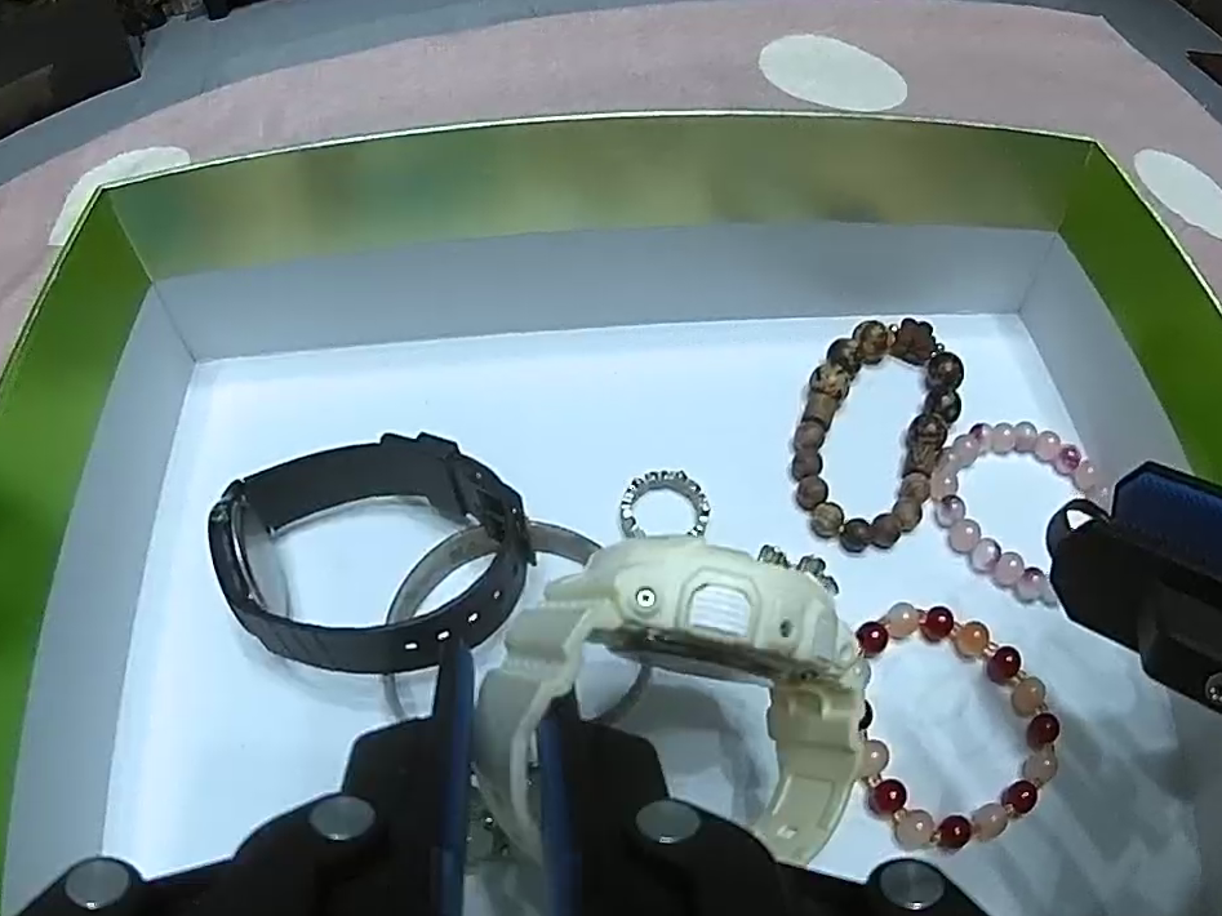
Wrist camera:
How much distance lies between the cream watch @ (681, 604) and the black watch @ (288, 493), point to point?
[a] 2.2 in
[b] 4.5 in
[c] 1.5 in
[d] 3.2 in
b

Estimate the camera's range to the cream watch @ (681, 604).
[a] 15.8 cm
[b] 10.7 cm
b

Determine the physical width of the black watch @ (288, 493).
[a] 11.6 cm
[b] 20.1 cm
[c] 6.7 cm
c

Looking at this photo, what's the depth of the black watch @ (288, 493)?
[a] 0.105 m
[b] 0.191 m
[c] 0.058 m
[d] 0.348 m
b

